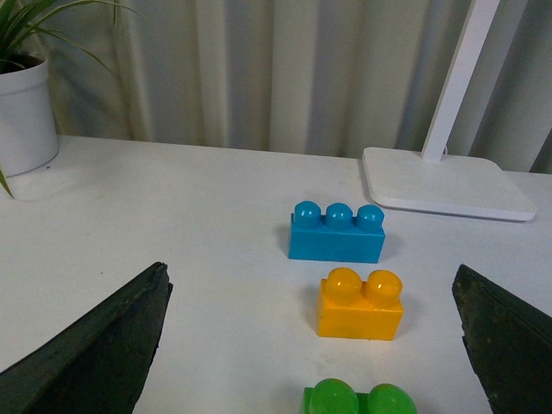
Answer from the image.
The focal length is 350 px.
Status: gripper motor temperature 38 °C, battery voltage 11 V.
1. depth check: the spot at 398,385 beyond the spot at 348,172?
no
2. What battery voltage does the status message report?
11 V
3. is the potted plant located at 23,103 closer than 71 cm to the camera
yes
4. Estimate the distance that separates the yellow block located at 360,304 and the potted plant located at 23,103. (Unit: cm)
50.2 cm
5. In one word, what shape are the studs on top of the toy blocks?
Round
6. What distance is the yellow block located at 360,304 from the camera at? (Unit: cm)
27.7 cm
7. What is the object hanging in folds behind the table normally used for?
It is a curtain, normally used to cover a window and block light or provide privacy.
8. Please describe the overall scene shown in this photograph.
Three toy building blocks, coloured blue, orange and green, are placed in a line on a white table between two dark gripper fingers. A plant in a white pot stands at the left, and a white stand with a flat base is at the right. A grey curtain hangs in the background.
